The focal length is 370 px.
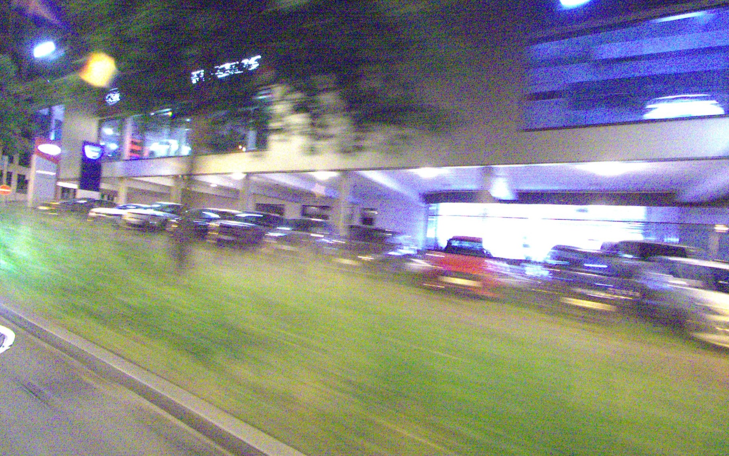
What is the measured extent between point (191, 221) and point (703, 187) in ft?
59.9

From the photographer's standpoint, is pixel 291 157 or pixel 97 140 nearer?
pixel 291 157

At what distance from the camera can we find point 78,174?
23145 millimetres

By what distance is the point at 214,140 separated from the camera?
330 inches

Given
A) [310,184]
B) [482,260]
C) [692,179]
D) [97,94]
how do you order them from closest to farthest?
[97,94], [482,260], [692,179], [310,184]

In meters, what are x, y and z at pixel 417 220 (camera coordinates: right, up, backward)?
(3.94, 1.29, -28.47)

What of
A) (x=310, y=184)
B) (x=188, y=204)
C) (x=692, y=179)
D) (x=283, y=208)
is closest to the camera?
(x=188, y=204)

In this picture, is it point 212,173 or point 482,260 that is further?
point 212,173

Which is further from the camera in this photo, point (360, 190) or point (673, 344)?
point (360, 190)

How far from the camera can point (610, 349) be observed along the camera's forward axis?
5.84 meters

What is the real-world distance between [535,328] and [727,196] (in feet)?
53.9

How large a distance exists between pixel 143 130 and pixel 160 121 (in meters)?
1.25

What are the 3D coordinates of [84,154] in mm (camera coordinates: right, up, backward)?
(-17497, 5010, -23315)

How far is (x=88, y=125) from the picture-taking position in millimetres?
26949

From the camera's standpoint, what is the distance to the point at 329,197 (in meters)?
26.4

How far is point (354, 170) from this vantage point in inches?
600

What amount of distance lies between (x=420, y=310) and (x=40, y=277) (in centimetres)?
598

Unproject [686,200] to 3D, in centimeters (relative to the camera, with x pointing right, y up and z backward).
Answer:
(1395, 160, -1633)

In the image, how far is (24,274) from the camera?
568cm

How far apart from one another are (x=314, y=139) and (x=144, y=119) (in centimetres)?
326

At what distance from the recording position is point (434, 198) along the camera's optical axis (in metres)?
23.9

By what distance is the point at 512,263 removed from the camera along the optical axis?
20.8 meters

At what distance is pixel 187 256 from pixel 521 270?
53.6 ft
